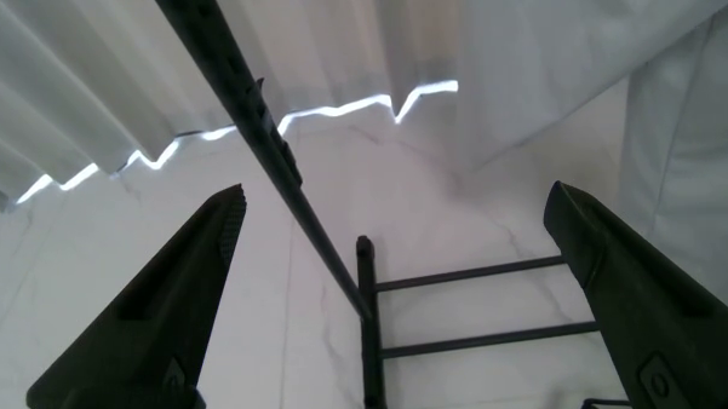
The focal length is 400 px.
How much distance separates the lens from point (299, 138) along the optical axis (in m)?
1.220

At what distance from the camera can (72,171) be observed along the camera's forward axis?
132.1 centimetres

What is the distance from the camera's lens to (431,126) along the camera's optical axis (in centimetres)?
113.4

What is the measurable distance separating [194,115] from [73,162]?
45.8cm

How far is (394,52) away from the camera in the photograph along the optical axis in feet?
3.572

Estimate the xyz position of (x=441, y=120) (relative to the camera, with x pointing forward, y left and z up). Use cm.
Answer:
(114.0, -22.3, 24.3)

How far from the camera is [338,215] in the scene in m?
1.017

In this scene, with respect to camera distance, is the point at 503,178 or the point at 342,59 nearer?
the point at 503,178

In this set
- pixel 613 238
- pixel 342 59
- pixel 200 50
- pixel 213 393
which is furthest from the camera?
pixel 342 59

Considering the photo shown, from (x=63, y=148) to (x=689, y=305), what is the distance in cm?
158.1

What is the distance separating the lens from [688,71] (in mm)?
345

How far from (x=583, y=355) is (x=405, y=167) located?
0.591m

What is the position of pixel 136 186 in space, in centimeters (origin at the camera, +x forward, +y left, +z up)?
(125.0, 73.0, 5.6)

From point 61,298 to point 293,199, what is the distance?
38.28 inches

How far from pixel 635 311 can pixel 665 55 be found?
0.324 meters

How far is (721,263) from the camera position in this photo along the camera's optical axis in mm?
436

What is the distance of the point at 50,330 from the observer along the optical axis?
997mm

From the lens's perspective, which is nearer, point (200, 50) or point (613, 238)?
point (613, 238)

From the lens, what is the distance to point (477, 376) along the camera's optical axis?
731mm

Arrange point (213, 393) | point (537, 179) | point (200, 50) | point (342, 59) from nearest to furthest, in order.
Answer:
1. point (200, 50)
2. point (213, 393)
3. point (537, 179)
4. point (342, 59)

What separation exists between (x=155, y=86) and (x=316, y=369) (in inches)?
37.39

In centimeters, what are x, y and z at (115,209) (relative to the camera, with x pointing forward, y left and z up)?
(120.7, 76.9, -1.7)

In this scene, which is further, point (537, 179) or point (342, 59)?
point (342, 59)
